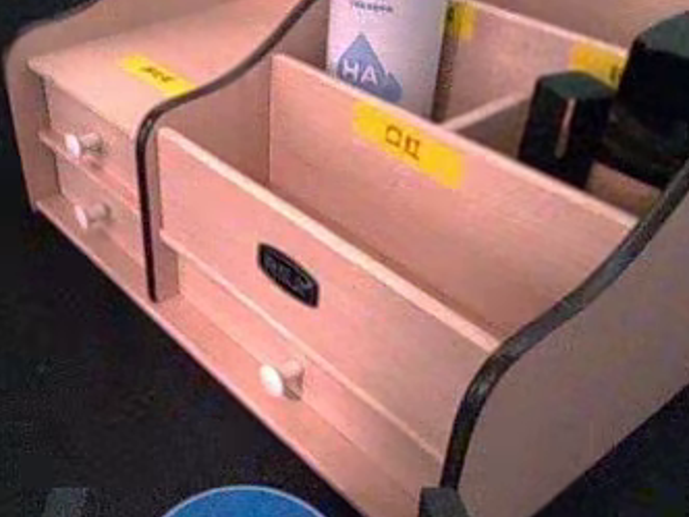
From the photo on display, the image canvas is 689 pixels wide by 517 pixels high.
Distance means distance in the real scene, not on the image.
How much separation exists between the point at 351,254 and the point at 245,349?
9.9cm

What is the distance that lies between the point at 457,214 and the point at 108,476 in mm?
151

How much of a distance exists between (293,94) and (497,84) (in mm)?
79

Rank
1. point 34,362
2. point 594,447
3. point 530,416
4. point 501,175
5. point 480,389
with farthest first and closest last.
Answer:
point 34,362 > point 594,447 > point 501,175 > point 530,416 > point 480,389

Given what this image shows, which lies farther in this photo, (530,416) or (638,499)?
(638,499)

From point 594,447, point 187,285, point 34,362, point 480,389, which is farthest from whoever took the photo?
point 187,285

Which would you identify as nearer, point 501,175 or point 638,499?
point 501,175

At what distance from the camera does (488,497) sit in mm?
241

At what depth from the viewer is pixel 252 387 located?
12.25 inches

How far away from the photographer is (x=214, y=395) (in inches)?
12.43

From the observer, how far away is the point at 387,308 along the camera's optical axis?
237 mm

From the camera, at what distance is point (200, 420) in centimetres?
30.4

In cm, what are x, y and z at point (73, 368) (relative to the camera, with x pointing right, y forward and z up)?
(-10.9, 32.0, -4.5)

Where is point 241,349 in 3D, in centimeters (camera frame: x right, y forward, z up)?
(-4.1, 32.6, -3.7)

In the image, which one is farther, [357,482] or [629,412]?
[629,412]

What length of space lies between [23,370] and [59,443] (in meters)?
0.044

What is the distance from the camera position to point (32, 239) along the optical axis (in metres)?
0.388

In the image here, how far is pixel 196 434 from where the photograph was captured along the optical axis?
0.298m

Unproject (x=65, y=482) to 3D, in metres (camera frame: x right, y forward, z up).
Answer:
(-0.097, 0.274, -0.078)

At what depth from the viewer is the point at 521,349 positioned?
0.675 feet

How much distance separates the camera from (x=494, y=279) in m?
0.283

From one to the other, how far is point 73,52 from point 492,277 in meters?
0.223

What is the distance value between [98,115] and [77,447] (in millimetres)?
137
